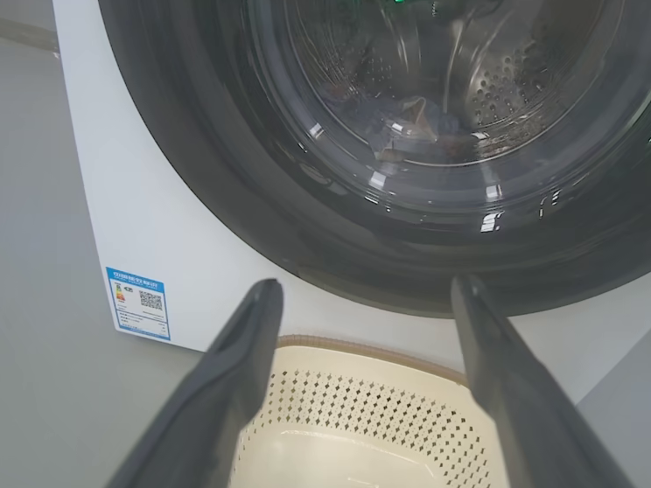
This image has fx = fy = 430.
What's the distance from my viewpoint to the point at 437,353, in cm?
47.0
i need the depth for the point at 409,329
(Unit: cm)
45.5
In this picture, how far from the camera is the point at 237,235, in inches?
15.0
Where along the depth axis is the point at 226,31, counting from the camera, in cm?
30.0
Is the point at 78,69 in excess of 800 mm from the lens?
nope
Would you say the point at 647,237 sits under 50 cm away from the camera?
yep
